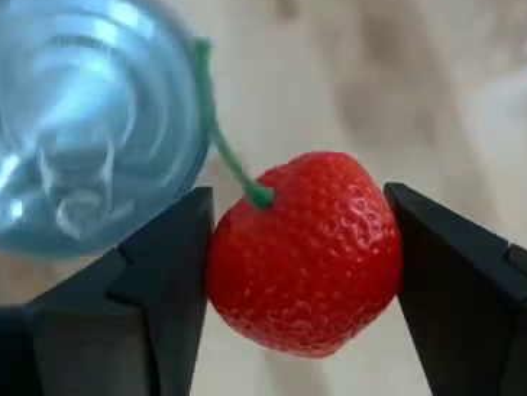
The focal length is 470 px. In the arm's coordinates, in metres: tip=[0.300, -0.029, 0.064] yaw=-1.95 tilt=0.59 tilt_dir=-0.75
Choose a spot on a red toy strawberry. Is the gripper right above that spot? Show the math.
Red toy strawberry: at (307, 254)
Going straight down, the gripper lands at: (308, 211)
Error right in the picture ≈ -0.009 m
Error up in the picture ≈ -0.008 m
Picture right, in the arm's axes = (cos(yaw), sin(yaw)) = (cos(-1.95), sin(-1.95)) = (-0.370, -0.929)
Picture up, in the arm's axes = (-sin(yaw), cos(yaw)) = (0.929, -0.370)
Move = error right * picture right + error up * picture up = -0.009 * (-0.370, -0.929) + (-0.008) * (0.929, -0.370) = (-0.004, 0.011) m
Goal = tip + move = (0.300, -0.029) + (-0.004, 0.011) = (0.296, -0.018) m
Distance to move = sqrt((-0.004)^2 + 0.011^2) = 0.012 m
Lined up (within 0.02 m)? 0.012 < 0.02, so yes
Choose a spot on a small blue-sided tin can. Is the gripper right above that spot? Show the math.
Small blue-sided tin can: at (51, 109)
Going straight down, the gripper lands at: (308, 211)
Error right in the picture ≈ -0.065 m
Error up in the picture ≈ 0.029 m
Picture right, in the arm's axes = (cos(yaw), sin(yaw)) = (cos(-1.95), sin(-1.95)) = (-0.370, -0.929)
Picture up, in the arm's axes = (-sin(yaw), cos(yaw)) = (0.929, -0.370)
Move = error right * picture right + error up * picture up = -0.065 * (-0.370, -0.929) + 0.029 * (0.929, -0.370) = (0.051, 0.050) m
Goal = tip + move = (0.300, -0.029) + (0.051, 0.050) = (0.351, 0.021) m
Distance to move = sqrt(0.051^2 + 0.050^2) = 0.071 m
Lined up (within 0.02 m)? 0.071 >= 0.02, so no
